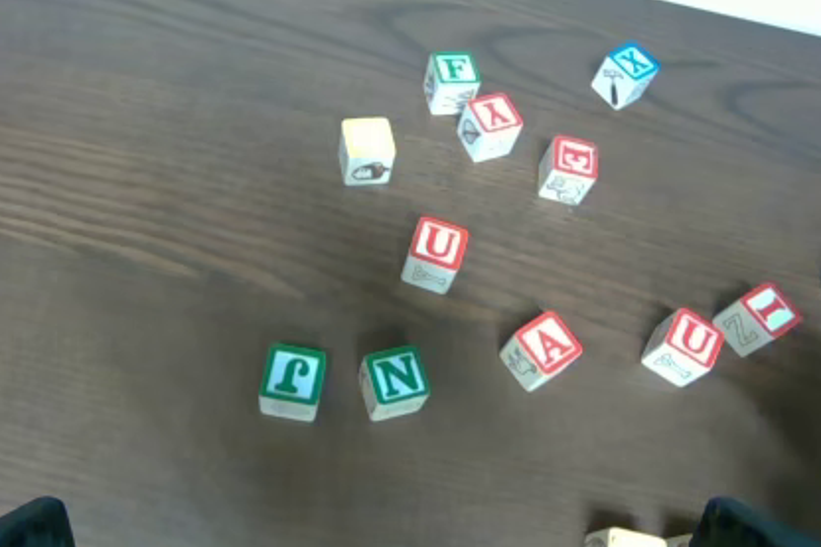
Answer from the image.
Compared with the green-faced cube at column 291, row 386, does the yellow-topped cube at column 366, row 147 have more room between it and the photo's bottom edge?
yes
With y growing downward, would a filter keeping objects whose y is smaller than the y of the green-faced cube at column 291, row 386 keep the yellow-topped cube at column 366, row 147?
yes
